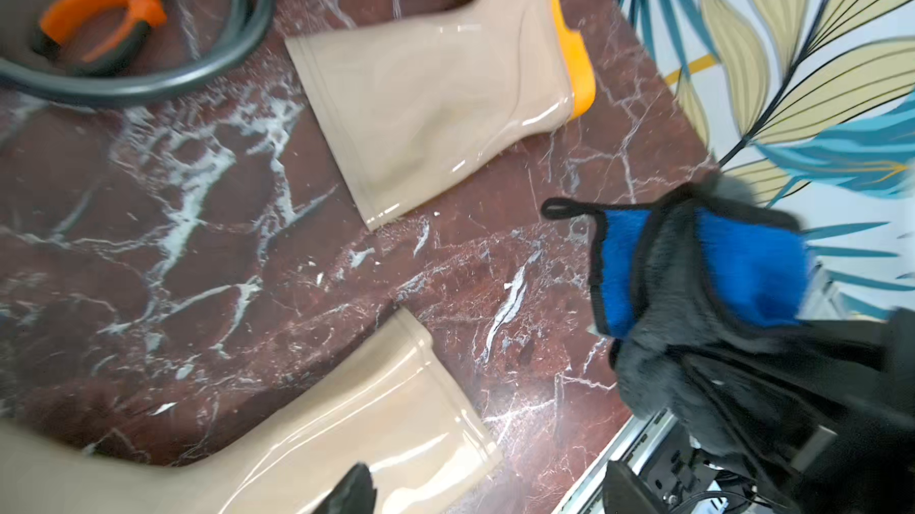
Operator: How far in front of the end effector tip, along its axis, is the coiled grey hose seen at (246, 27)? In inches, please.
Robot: Estimated 11.8 inches.
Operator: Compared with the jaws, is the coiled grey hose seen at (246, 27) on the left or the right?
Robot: That's left.
